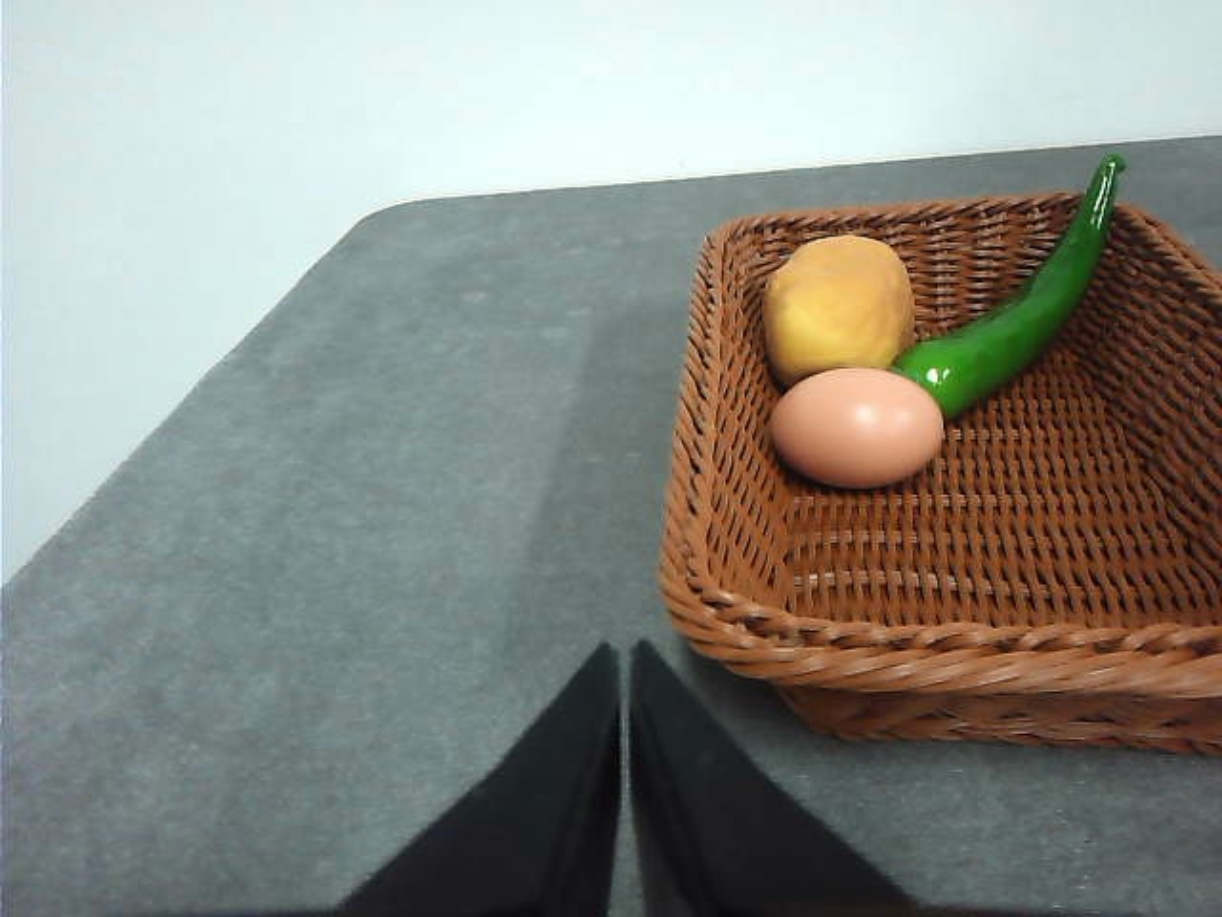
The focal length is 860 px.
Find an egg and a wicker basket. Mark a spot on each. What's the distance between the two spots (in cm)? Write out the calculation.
Egg: at (858, 425), depth ≈ 29.8 cm
Wicker basket: at (1068, 631), depth ≈ 18.9 cm
Offset across the image ≈ 5.2 cm
Depth offset = 29.8 − 18.9 = 10.9 cm
Total distance = √(offset across the image² + depth offset²) = √(5.2² + 10.9²) = 12.1 cm
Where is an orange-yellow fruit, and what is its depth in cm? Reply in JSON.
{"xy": [839, 304], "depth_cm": 33.9}
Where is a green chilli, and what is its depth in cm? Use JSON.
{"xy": [1012, 325], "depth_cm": 35.0}
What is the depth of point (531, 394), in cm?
43.1
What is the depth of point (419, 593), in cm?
31.4
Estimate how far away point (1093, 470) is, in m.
0.32
